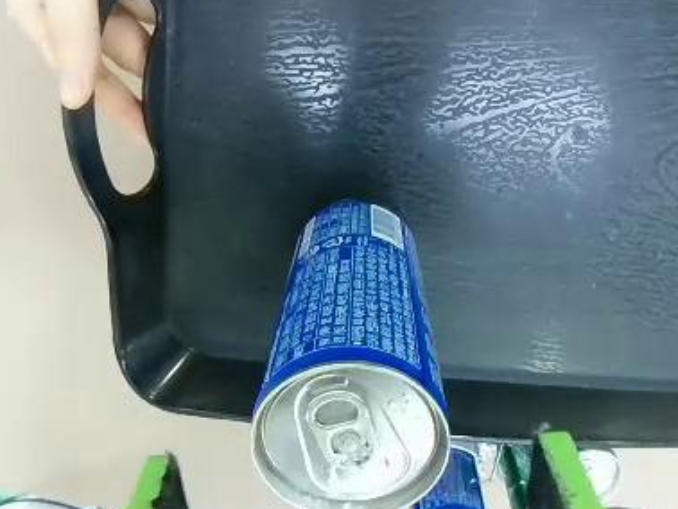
Input: how much further is the spot at pixel (250, 457) than the spot at pixel (9, 51) from the cam
Answer in metres.
Output: 0.117
Input: If I'm looking through this camera, how far away is the spot at pixel (94, 323) (metres)?
Output: 0.507
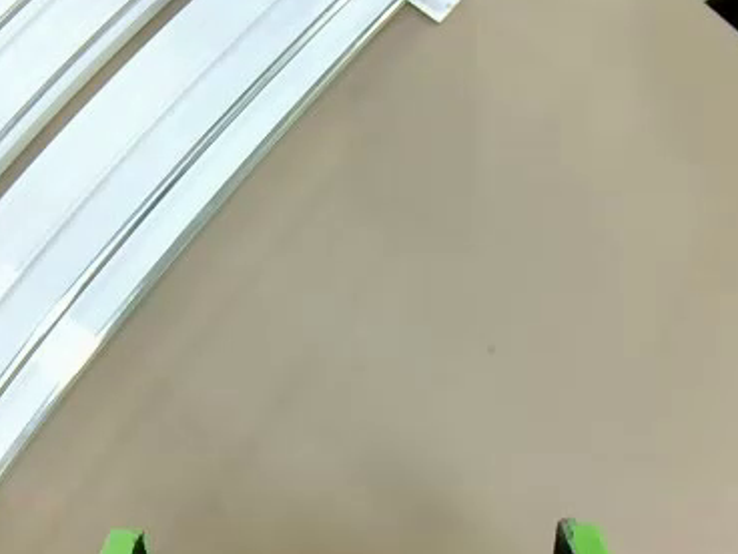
Input: how much further is the spot at pixel (351, 105) than the spot at pixel (199, 504) from the cam
Answer in metres.
Output: 0.045
Input: If I'm looking through this camera, how far away is the spot at pixel (121, 259) (metres)?
Output: 0.246
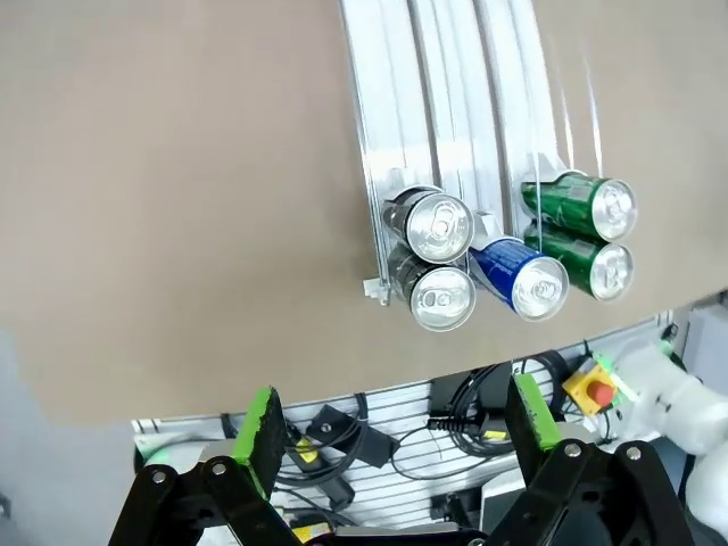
Input: If I'm looking through this camera, how far away is the spot at pixel (213, 243) (metres)?
Output: 0.399
